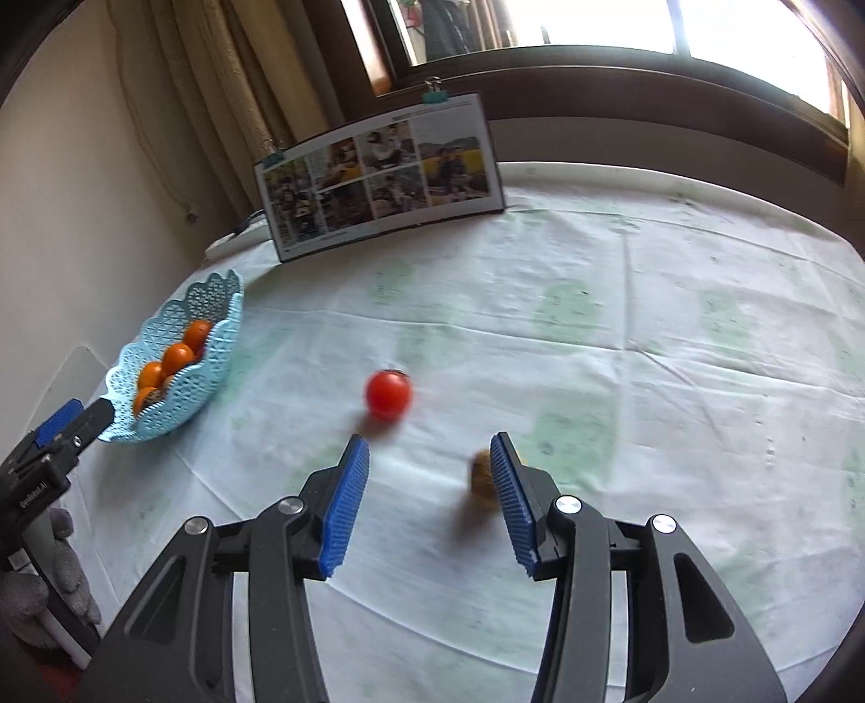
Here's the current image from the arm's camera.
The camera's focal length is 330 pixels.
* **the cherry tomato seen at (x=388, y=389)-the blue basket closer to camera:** cherry tomato
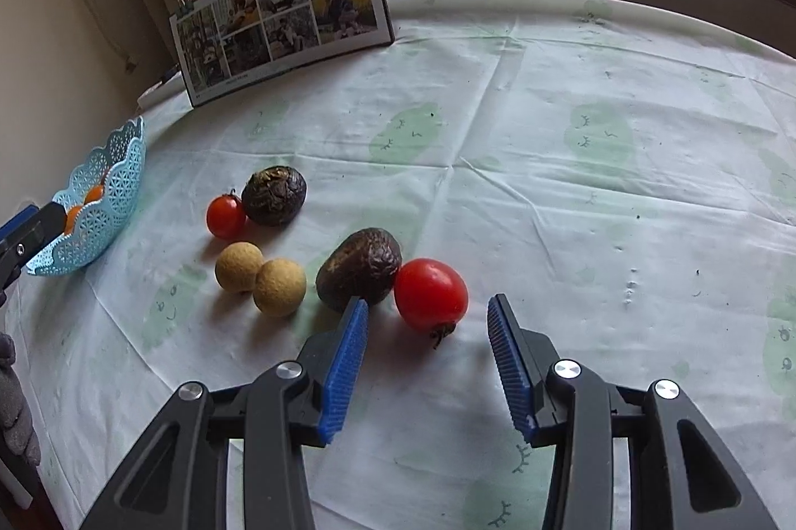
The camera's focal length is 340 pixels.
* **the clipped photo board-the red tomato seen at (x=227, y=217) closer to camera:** red tomato
